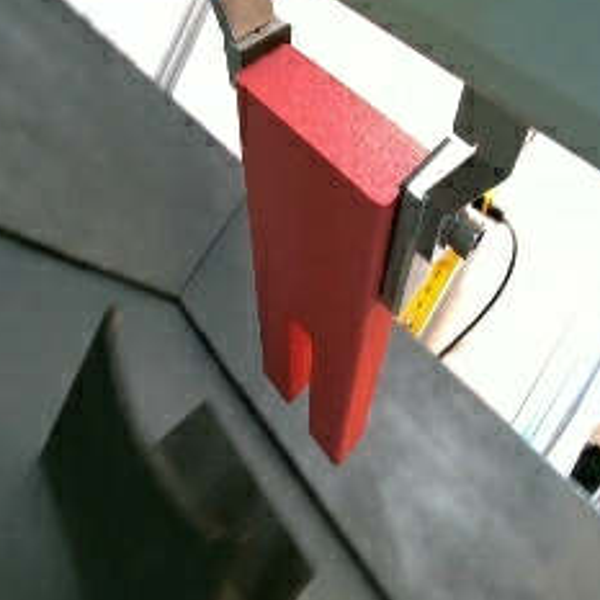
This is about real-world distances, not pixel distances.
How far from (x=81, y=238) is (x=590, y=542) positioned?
1.735ft

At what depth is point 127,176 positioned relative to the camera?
46.1 centimetres

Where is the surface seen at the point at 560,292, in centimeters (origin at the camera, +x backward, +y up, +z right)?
(-50.8, 0.7, 33.1)

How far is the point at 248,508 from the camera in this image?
0.833 feet

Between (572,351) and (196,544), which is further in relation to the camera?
(572,351)

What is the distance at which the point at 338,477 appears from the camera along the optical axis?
0.38 meters

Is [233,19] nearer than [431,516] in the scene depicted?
Yes

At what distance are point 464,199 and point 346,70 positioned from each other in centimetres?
73.2

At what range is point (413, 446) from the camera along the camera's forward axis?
0.41 metres

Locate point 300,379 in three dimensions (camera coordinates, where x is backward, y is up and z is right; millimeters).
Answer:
(-221, -33, 0)

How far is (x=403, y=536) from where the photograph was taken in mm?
355

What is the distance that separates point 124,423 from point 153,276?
0.32 meters

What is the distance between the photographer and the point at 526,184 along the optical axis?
0.55m

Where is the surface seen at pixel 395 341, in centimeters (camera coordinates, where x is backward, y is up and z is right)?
(-48.4, -3.7, 11.4)

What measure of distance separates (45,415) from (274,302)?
162 millimetres

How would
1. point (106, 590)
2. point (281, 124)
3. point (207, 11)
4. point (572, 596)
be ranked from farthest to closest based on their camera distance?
point (207, 11) > point (572, 596) > point (106, 590) > point (281, 124)

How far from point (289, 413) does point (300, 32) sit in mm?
643

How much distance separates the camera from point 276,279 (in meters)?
0.17

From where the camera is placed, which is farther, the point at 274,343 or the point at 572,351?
the point at 572,351

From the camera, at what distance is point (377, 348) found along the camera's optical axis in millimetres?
157

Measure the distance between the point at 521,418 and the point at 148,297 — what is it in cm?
45.2

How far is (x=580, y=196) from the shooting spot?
0.51 meters

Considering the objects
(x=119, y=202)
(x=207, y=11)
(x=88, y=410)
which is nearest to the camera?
(x=88, y=410)
